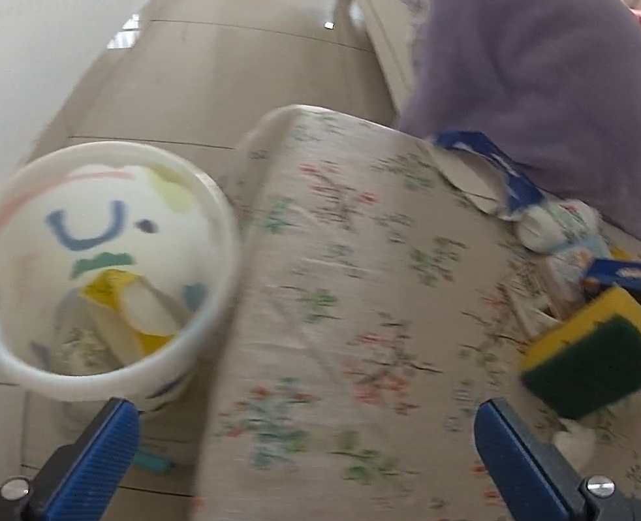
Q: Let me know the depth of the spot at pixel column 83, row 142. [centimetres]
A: 67.1
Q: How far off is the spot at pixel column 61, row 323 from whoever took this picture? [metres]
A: 0.341
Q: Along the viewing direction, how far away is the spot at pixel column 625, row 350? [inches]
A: 6.7
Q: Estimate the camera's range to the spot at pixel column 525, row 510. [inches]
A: 2.7
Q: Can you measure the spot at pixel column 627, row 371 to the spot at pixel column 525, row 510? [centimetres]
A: 16.8
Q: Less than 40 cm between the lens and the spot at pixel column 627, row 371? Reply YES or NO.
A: YES
